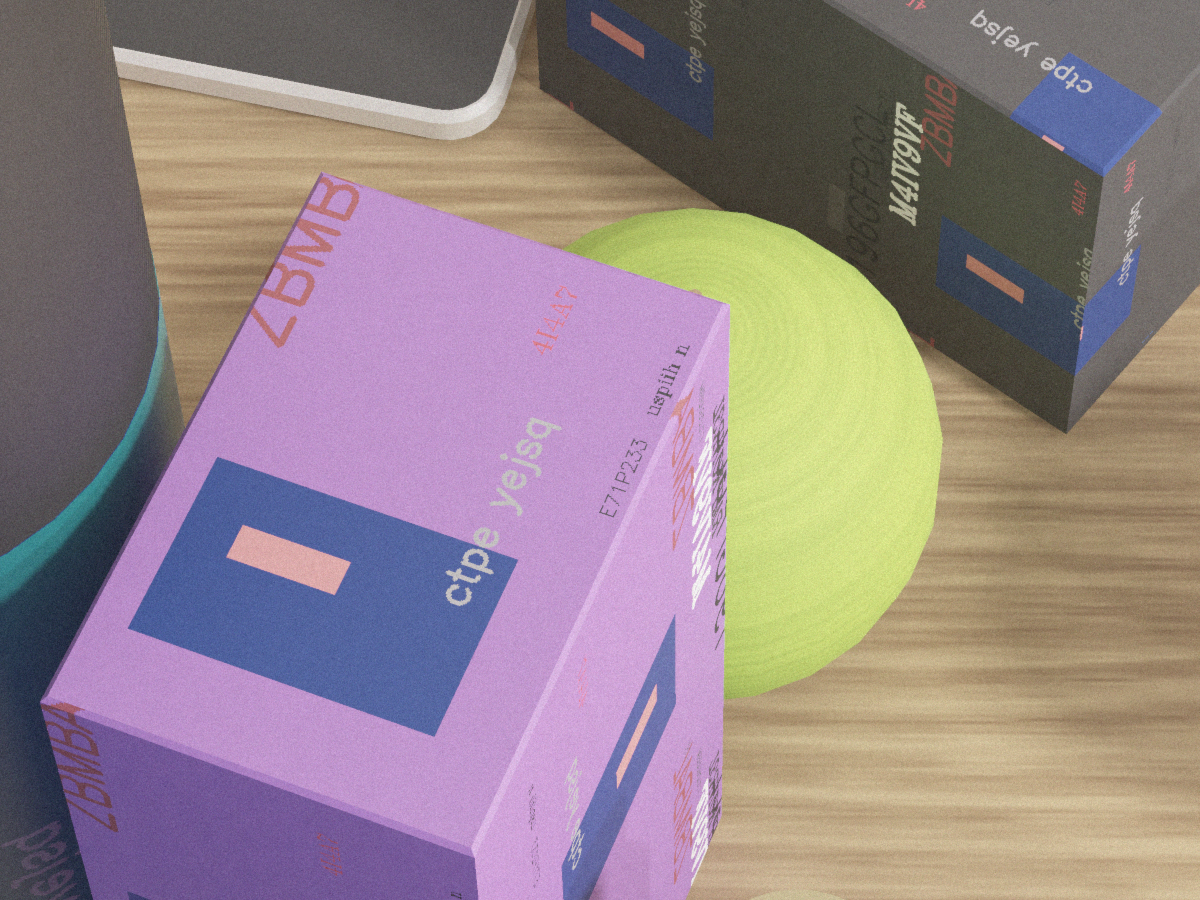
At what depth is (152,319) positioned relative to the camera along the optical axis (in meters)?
0.58

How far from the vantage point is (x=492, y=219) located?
781 millimetres

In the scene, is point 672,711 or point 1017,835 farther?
point 1017,835

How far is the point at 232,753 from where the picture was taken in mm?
548

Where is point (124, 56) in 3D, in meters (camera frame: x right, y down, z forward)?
(-0.088, -0.073, 0.792)

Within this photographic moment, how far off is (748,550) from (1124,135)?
92mm

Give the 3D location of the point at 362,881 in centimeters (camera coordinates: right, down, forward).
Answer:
(-3.1, 5.6, 56.1)

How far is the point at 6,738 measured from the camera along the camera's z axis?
603mm

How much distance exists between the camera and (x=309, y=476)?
1.869ft

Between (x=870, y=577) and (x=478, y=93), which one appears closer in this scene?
(x=870, y=577)

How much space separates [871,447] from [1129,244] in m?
0.07

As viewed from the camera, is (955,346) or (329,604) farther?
(955,346)

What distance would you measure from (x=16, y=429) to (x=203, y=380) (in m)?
0.22

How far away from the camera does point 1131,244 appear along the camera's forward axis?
28.38 inches

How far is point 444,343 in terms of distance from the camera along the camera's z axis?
22.85 inches

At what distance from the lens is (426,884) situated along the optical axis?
1.817 feet

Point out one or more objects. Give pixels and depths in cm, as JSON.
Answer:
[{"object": "box", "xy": [419, 587], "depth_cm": 56.1}]

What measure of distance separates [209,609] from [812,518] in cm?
14.3
